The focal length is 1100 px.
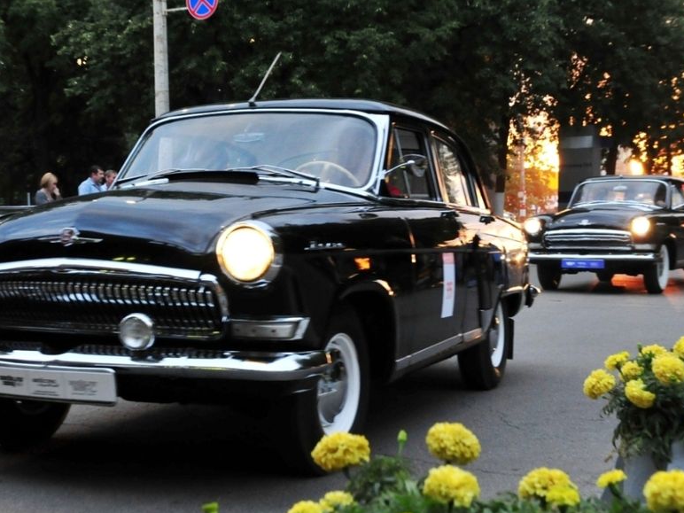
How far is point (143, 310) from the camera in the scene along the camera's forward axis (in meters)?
4.41

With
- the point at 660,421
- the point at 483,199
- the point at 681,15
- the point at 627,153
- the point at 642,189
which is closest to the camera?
the point at 660,421

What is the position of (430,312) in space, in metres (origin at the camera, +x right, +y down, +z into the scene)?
(0.46, 0.29, 5.77)

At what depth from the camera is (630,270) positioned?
51.5ft

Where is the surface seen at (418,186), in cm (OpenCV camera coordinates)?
(43, -40, 625)

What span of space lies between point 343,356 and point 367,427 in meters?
1.13

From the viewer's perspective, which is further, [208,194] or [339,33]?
[339,33]

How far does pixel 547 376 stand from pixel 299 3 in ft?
62.7

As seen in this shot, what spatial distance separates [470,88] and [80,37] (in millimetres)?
10942

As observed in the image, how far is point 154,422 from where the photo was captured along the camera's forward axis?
6.13 metres

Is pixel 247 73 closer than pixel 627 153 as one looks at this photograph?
Yes

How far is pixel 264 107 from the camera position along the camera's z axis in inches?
239

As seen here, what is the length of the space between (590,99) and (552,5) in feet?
25.4

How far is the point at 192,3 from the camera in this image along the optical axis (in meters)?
20.1

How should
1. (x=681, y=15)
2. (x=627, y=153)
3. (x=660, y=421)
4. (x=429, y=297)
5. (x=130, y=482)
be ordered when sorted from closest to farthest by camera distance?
(x=660, y=421) → (x=130, y=482) → (x=429, y=297) → (x=681, y=15) → (x=627, y=153)

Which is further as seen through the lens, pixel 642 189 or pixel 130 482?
pixel 642 189

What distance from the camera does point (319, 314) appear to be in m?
4.51

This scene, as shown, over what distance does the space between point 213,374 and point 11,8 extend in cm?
2909

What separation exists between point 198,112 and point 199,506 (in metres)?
2.69

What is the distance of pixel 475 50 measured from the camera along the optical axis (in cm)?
2917

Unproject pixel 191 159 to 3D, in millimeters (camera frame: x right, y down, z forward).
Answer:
(-808, -519, 5926)

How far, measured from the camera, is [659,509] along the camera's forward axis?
214cm

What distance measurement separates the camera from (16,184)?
42263 millimetres
